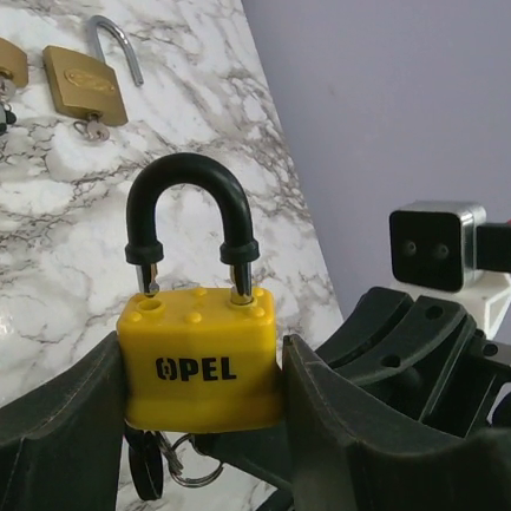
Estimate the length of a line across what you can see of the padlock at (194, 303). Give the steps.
Real span ≈ 7.6 cm
Edge pixels: (180, 153), (206, 432)
Span in the image = √((206 - 180)² + (432 - 153)²) = 280 px
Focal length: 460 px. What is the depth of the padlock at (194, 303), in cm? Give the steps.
Distance from the camera = focal length × real span / span in the image = 460 × 7.6 / 280 = 12.5 cm
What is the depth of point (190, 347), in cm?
12.3
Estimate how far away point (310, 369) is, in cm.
11.3
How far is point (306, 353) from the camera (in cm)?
12.7
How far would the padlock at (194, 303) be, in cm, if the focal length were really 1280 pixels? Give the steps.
Distance from the camera = focal length × real span / span in the image = 1280 × 7.6 / 280 = 34.7 cm
